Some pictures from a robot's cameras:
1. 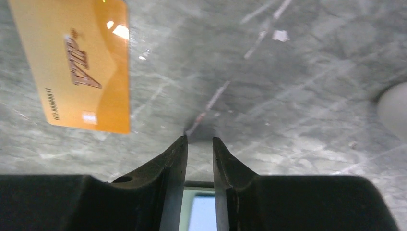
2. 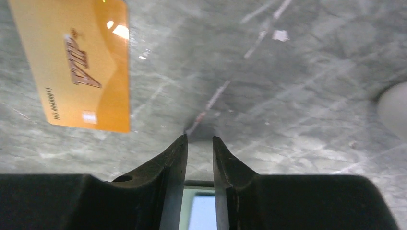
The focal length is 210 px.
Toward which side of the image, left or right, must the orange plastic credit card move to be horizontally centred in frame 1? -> right
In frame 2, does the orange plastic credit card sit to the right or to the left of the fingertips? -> left
